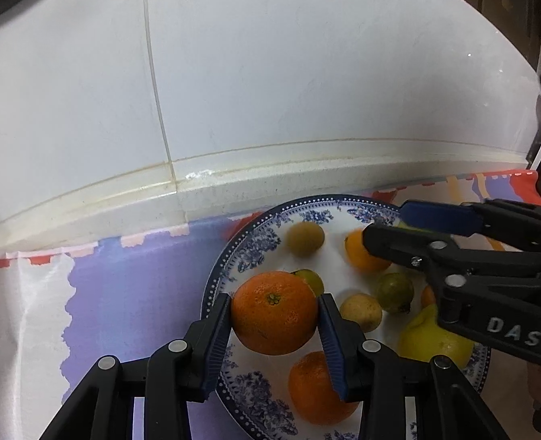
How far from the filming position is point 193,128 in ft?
0.540

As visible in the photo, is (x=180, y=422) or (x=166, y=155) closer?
(x=180, y=422)

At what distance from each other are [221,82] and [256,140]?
2.19 inches

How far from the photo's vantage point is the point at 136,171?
0.172 meters

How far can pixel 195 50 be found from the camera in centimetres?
12.6

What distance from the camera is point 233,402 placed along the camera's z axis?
0.102m

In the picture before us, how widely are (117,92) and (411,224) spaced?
21.4cm

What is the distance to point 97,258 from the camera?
0.174m

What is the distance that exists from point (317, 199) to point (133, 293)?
0.561 ft

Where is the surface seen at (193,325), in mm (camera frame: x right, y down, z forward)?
(-30, 41, 87)

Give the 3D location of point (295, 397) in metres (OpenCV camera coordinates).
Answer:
(0.012, 0.084, 0.095)

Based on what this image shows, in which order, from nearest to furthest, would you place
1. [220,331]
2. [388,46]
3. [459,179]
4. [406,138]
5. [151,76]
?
[220,331], [151,76], [388,46], [406,138], [459,179]

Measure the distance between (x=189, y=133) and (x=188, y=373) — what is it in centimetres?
15.5

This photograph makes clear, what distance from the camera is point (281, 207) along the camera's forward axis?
0.683 ft

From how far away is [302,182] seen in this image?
20.9 cm

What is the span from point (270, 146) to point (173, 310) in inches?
5.67

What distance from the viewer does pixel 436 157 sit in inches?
9.46

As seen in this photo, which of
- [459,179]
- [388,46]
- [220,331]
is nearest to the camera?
[220,331]

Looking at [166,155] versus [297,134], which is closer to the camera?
[166,155]

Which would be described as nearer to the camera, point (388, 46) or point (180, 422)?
point (180, 422)

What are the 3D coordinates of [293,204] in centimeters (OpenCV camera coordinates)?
(2.0, -1.3, 21.1)

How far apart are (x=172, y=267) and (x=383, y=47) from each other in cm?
24.3

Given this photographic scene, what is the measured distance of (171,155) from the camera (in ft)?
0.569
